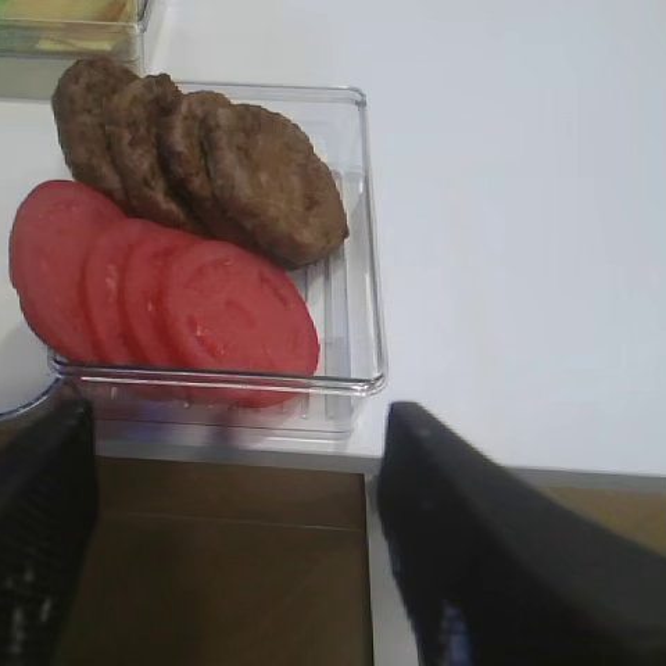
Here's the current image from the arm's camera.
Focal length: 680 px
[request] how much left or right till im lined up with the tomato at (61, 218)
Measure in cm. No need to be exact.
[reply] Left: 7 centimeters.
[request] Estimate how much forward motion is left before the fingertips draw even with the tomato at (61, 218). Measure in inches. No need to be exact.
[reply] Roughly 7 inches.
